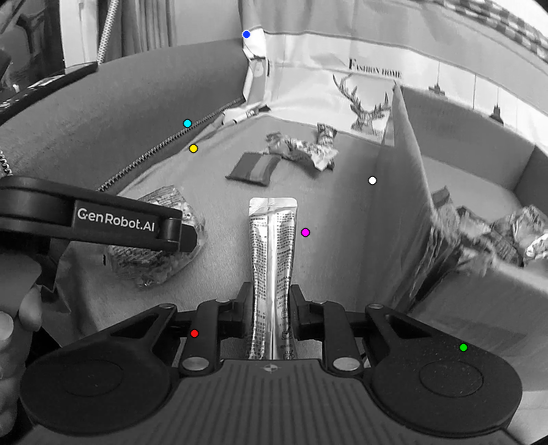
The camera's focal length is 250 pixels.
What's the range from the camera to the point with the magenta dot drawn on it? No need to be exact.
26 cm
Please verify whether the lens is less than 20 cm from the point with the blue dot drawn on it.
nope
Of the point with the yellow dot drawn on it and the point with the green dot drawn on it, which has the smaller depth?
the point with the green dot drawn on it
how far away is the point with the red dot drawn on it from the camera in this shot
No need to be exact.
7 cm
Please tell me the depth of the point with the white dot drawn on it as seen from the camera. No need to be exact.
34 cm
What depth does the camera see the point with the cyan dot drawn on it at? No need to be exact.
37 cm
